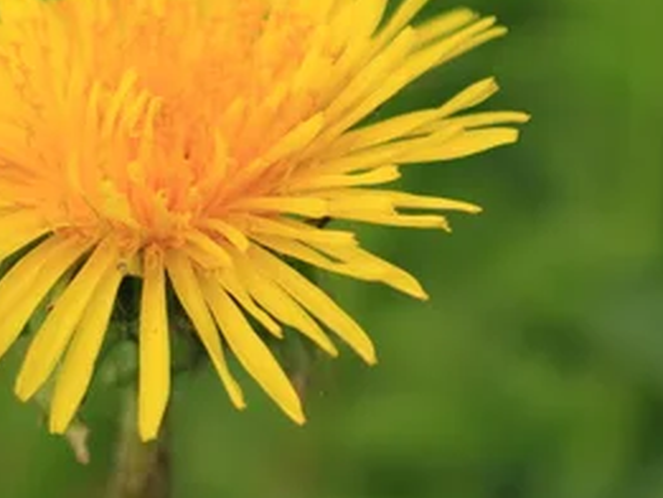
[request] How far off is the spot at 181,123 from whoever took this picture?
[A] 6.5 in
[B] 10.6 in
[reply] A
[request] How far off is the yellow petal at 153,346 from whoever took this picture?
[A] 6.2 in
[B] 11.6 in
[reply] A
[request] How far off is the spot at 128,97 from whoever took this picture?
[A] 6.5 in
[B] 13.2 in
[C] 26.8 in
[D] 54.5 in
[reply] A
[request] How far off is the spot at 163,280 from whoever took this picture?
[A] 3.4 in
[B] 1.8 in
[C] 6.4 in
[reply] C
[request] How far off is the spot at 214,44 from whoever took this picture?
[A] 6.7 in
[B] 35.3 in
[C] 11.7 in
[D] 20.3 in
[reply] A
